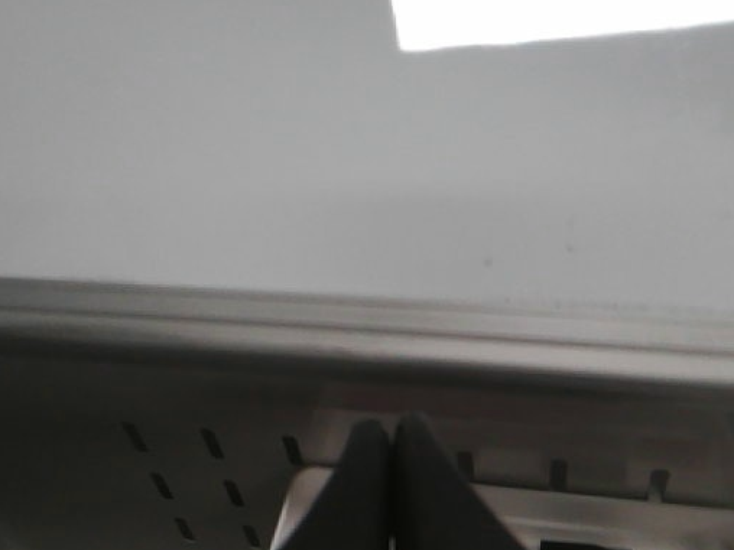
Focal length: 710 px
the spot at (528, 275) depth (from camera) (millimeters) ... 208
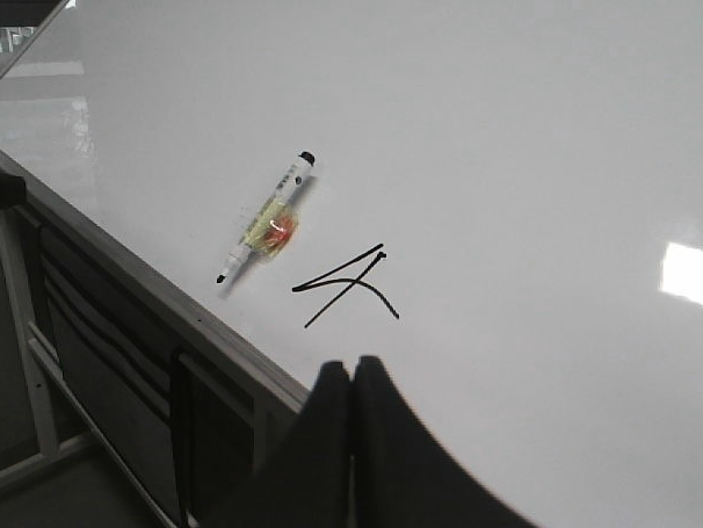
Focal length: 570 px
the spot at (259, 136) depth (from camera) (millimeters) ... 546
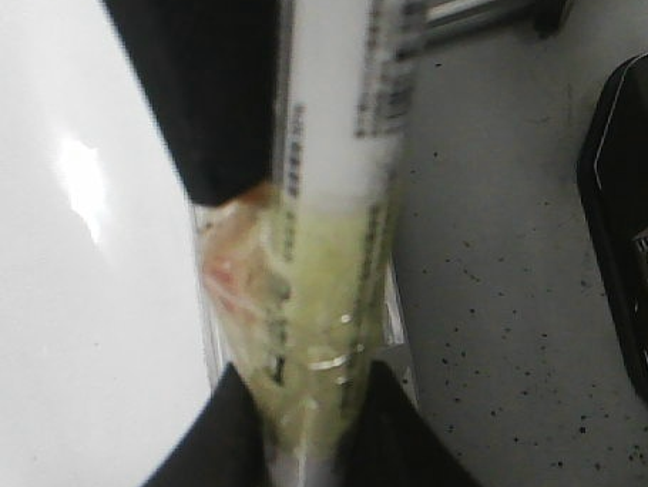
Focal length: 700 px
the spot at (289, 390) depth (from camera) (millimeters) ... 95
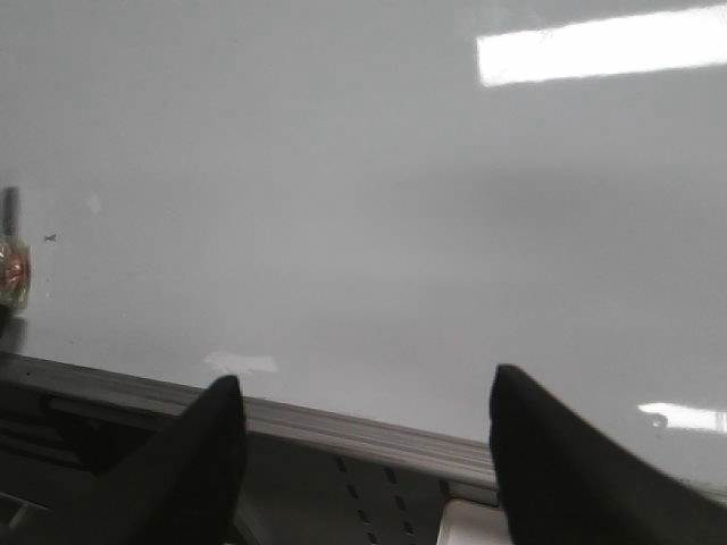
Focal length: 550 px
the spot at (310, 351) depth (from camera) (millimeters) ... 309
